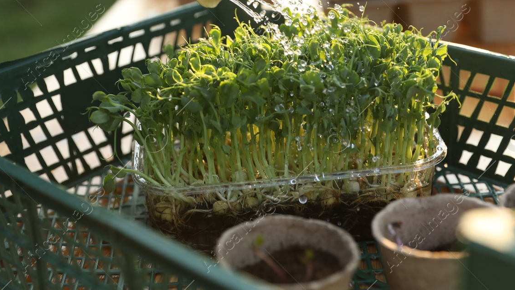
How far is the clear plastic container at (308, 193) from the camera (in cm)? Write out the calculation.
Endpoints: (146, 201), (446, 153)
True size ≈ 18.1 cm
Size in the image = √((446 - 146)² + (201 - 153)²) = 304 px
Focal length ≈ 2210 px
Distance = focal length × true size / size in the image = 2210 × 18.1 / 304 = 131.6 cm
